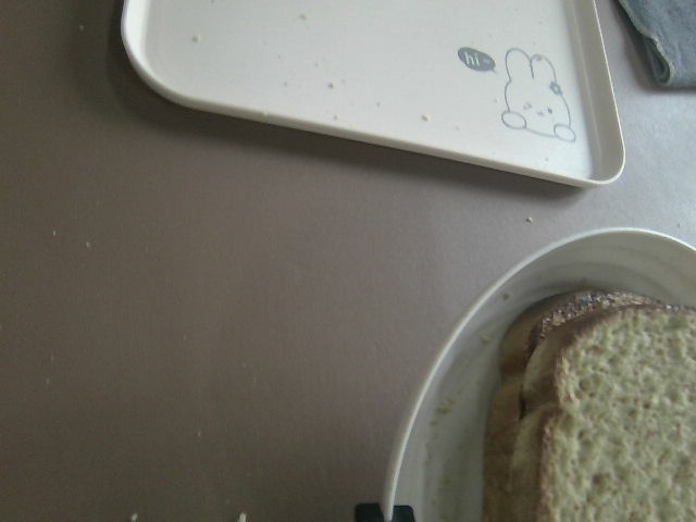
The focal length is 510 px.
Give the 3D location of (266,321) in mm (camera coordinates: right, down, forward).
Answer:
(-37, 26, 227)

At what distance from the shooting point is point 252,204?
0.24 meters

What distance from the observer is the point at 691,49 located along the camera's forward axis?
0.41 meters

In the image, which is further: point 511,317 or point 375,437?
point 375,437

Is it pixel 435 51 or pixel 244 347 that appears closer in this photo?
pixel 244 347

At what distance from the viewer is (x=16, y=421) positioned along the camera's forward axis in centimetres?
18.2

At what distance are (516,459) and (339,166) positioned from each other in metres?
0.17

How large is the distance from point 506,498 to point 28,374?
0.17 meters

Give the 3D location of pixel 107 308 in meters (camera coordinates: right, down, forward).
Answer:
(-0.098, 0.018, 0.204)

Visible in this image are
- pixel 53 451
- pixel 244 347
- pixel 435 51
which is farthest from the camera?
pixel 435 51

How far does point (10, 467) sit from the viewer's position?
178 mm

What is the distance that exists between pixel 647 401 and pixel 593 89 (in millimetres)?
272

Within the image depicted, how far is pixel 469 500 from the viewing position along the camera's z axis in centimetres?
17.7

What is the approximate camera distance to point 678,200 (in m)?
0.36

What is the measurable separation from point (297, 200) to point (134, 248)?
0.258 feet

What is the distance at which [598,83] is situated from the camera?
35.6 cm

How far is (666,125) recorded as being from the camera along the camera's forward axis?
1.260ft

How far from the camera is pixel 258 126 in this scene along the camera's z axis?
0.834 ft

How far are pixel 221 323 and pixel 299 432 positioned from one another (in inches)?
2.27

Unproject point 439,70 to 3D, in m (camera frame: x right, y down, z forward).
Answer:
(0.056, -0.119, 0.312)

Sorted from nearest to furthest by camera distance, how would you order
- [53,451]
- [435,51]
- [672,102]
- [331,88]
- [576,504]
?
[576,504] → [53,451] → [331,88] → [435,51] → [672,102]

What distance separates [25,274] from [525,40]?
0.33 metres

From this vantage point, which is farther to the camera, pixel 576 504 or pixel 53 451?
pixel 53 451
